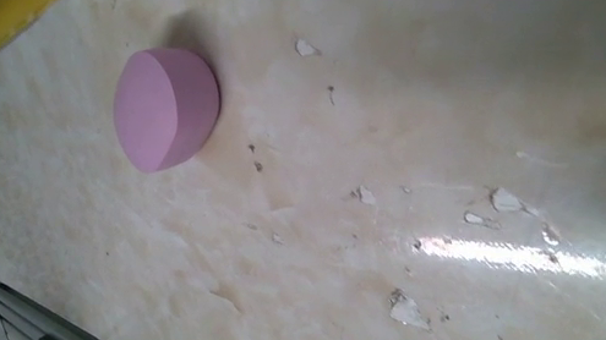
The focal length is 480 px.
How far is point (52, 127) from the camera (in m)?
0.336
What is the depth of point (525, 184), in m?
0.127
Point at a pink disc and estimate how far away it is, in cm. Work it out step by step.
Location: (165, 108)
Endpoints: (167, 49), (167, 168)
Apparent span = 168 - 49 = 119 px
Actual span ~ 5.0 cm
Depth = focal length * actual span / apparent span = 480 * 5.0 / 119 = 20.2 cm
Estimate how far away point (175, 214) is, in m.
0.255
